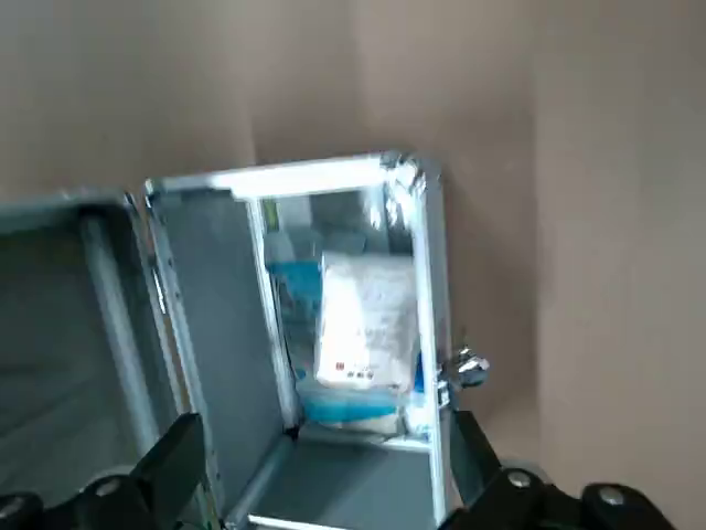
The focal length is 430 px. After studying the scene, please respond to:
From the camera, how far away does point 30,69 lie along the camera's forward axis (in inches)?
15.44

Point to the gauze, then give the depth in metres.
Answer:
(366, 320), 0.292 metres

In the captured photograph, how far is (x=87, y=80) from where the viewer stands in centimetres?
37.9

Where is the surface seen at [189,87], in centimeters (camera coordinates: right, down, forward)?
(-13.8, -14.9, 35.4)

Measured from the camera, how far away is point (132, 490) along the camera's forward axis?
96mm

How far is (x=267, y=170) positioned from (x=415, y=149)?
128mm

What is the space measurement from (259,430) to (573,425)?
0.26m

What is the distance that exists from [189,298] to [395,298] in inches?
5.44

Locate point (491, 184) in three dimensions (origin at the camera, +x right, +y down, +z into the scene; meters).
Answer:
(0.099, -0.059, 0.310)

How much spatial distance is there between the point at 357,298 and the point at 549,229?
14.7cm

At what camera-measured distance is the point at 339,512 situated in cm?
30.9

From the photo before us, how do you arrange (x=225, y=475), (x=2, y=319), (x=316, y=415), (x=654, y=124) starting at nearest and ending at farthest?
(x=2, y=319)
(x=654, y=124)
(x=225, y=475)
(x=316, y=415)

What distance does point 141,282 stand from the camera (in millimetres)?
263

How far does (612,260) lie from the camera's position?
30.0 cm

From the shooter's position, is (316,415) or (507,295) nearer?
(507,295)

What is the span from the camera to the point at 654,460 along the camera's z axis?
33.0cm

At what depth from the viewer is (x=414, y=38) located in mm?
298

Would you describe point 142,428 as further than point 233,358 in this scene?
No
